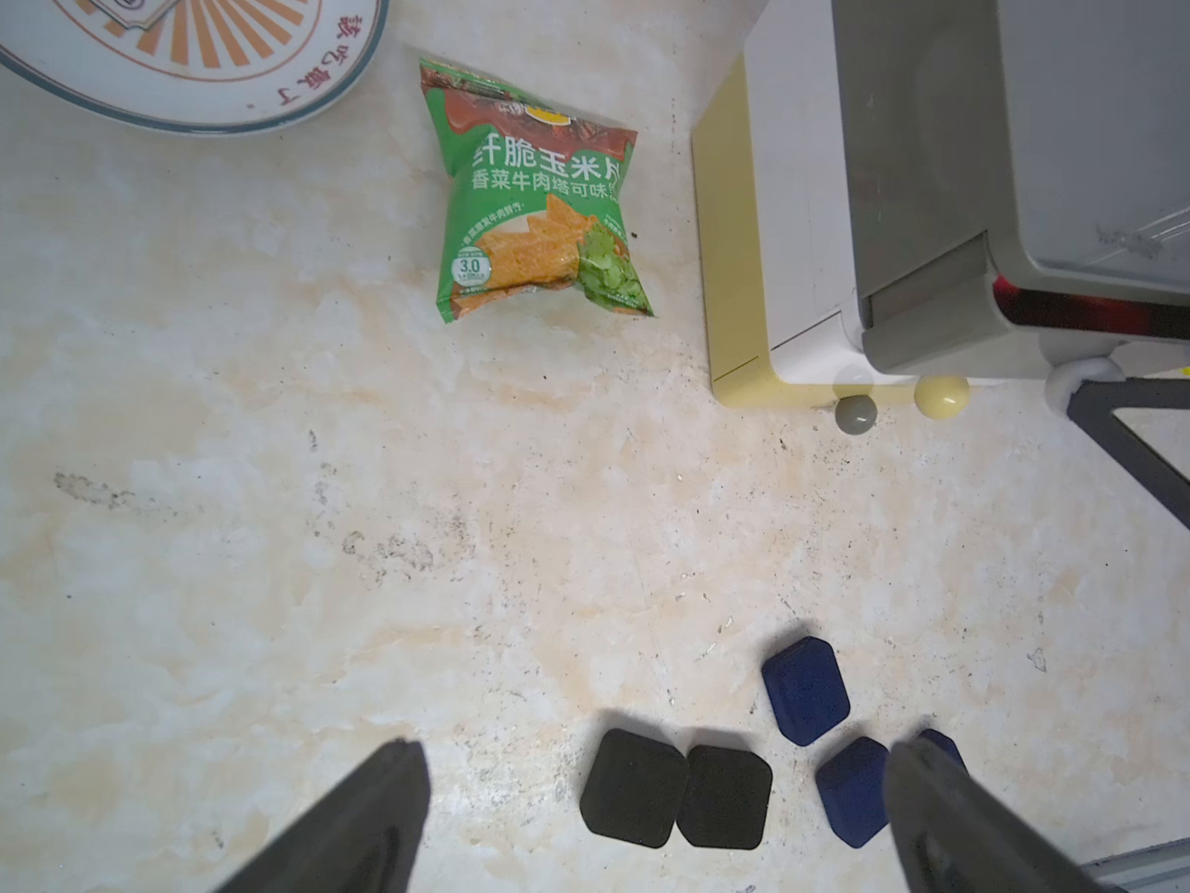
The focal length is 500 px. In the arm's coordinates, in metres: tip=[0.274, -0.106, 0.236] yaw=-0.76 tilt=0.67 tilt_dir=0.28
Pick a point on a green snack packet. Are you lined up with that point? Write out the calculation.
Green snack packet: at (537, 165)
Spot straight below the gripper: (501, 596)
Gap right in the image ≈ 0.006 m
Gap up in the image ≈ 0.224 m
Image right, in the arm's axes = (cos(yaw), sin(yaw)) = (cos(-0.76), sin(-0.76)) = (0.725, -0.689)
Image up, in the arm's axes = (-sin(yaw), cos(yaw)) = (0.689, 0.725)
Move = gap right × image right + gap up × image up = 0.006 × (0.725, -0.689) + 0.224 × (0.689, 0.725) = (0.159, 0.158) m
Target = tip + move = (0.274, -0.106) + (0.159, 0.158) = (0.433, 0.052) m
Length of the move = √(0.159² + 0.158²) = 0.224 m
Lined up (within 0.02 m)? 0.224 ≥ 0.02, so no
